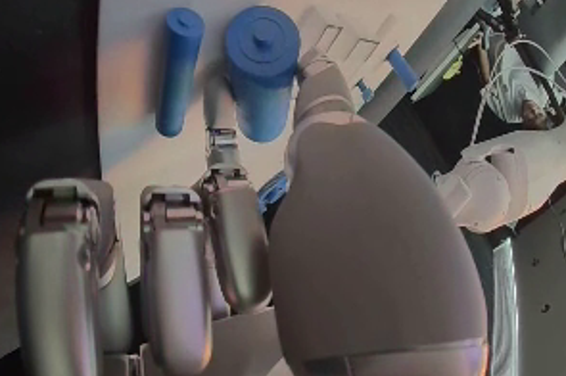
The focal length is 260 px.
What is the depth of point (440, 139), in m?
2.389
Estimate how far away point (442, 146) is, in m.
2.398
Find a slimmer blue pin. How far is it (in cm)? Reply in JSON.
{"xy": [179, 68], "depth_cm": 8.9}
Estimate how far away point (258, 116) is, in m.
0.130
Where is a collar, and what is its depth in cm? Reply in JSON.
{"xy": [263, 68], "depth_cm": 10.8}
